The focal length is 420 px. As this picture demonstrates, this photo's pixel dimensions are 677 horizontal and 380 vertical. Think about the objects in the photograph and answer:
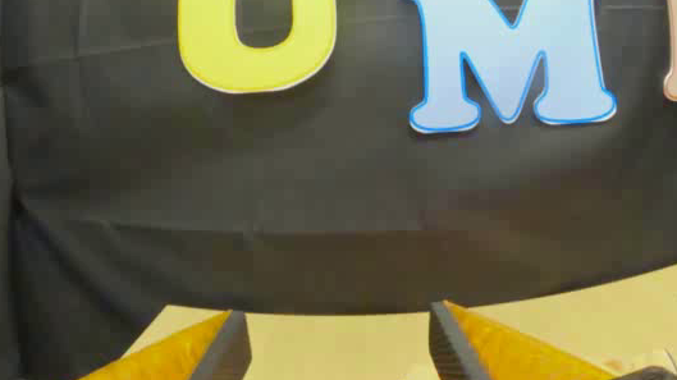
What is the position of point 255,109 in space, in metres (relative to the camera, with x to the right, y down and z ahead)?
(-0.138, -0.149, 0.652)

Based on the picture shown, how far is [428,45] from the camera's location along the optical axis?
0.594m

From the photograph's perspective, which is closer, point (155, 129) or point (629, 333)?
point (629, 333)

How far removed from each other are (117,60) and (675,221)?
110.9 cm

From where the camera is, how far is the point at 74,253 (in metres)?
0.733

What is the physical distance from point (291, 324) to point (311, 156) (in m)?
0.351

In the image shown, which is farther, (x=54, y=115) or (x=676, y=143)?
(x=54, y=115)

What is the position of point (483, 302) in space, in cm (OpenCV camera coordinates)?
(27.3, 25.3, 72.7)

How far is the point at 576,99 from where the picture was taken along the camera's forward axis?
1.926 ft

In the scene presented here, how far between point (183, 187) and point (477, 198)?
507mm

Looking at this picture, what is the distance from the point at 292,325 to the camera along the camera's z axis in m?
0.713

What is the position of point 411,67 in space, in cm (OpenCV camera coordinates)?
(12.0, -22.4, 62.8)

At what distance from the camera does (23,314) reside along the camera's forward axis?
748 millimetres

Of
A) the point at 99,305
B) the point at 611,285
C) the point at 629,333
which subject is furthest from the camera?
the point at 99,305

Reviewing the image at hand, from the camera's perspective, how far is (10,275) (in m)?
0.728

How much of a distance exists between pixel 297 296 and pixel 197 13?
23.40 inches

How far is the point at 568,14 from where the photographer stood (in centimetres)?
55.6

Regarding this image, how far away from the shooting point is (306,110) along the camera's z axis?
0.650 metres

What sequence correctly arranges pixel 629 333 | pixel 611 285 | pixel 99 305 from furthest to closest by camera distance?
pixel 99 305 → pixel 611 285 → pixel 629 333

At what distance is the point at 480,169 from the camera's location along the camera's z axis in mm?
658

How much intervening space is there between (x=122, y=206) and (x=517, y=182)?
0.707 metres

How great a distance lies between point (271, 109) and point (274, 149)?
0.244ft

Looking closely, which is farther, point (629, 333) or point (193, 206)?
point (193, 206)
